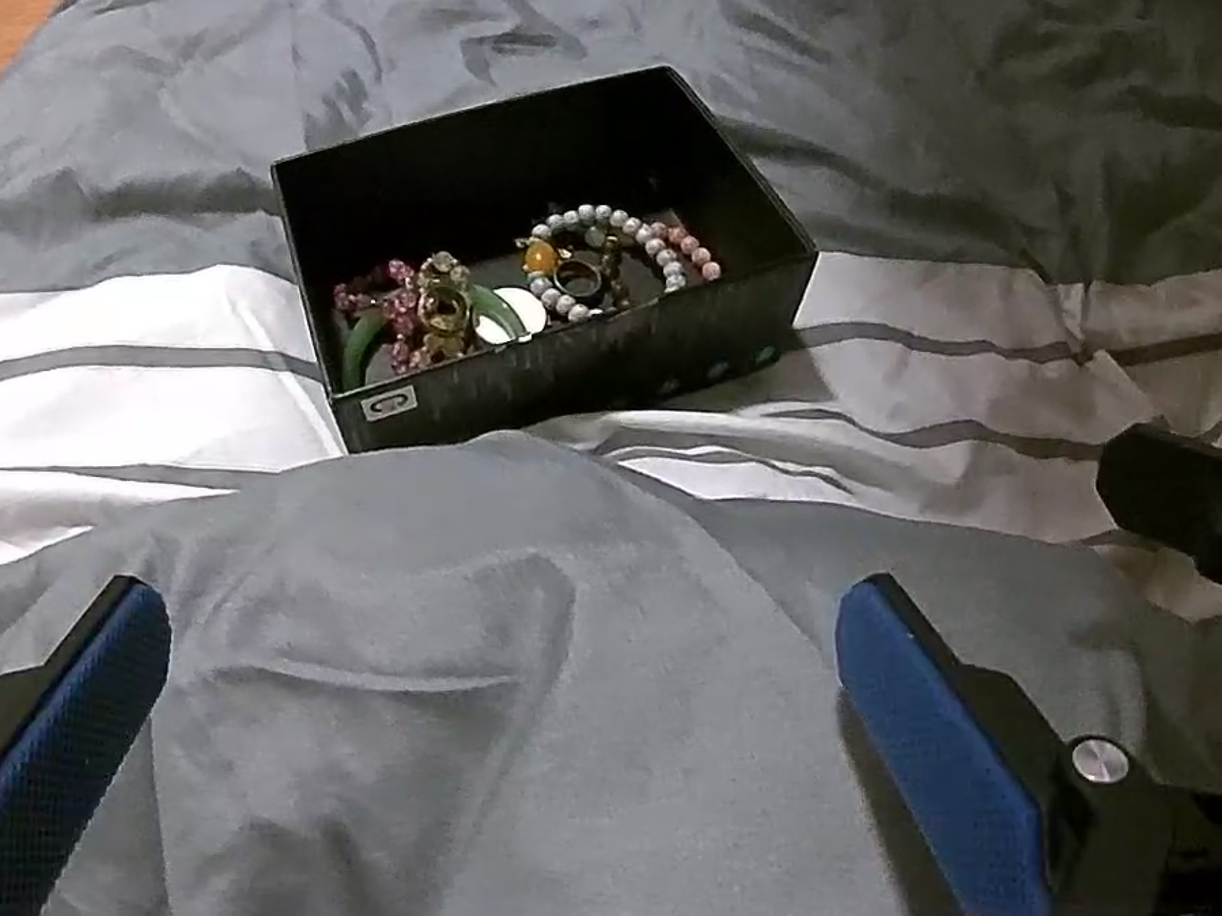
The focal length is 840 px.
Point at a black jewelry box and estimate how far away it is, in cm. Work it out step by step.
Position in the image: (468, 178)
Edges: (310, 316), (782, 203)
Size in the image = sqrt((782 - 310)^2 + (316 - 203)^2) = 485 px
Physical size ≈ 19.4 cm
Depth = focal length * physical size / size in the image = 840 * 19.4 / 485 = 33.6 cm
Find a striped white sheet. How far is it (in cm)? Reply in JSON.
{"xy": [0, 423], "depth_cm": 29.3}
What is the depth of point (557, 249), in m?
0.363
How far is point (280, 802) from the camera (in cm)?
14.6
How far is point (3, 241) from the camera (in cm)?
34.8
